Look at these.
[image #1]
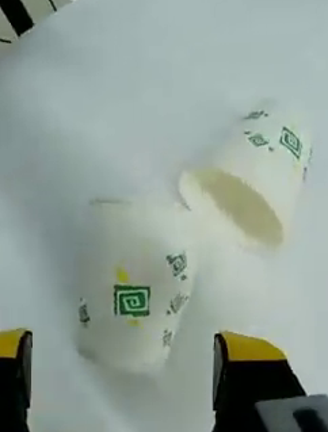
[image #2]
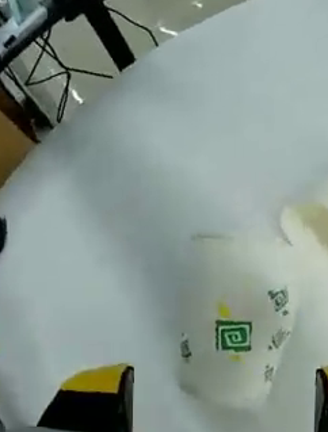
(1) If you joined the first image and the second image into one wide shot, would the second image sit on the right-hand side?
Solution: no
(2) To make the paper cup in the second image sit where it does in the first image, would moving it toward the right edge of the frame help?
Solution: no
